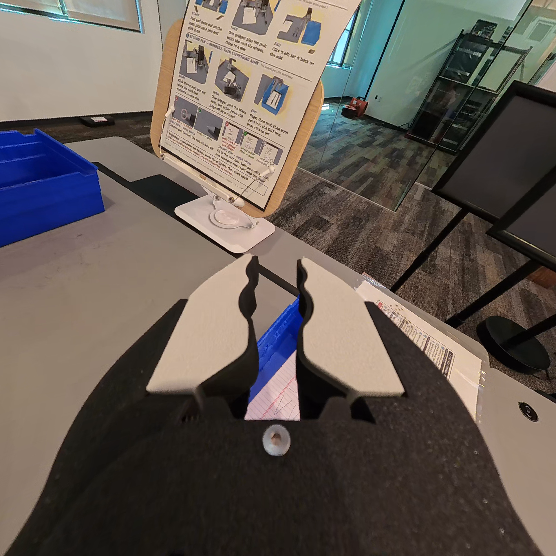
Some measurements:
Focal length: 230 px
What's the distance from my viewpoint to pixel (343, 247)?
1896 mm
What's the camera's distance to pixel (486, 228)?
2804 mm
Which is farther away in this picture, pixel (235, 189) or pixel (321, 451)?
pixel (235, 189)
Not the pixel distance, the real one: how far is pixel (343, 247) from pixel (252, 8)?
1651 mm
distance camera pixel (187, 124)
447 mm
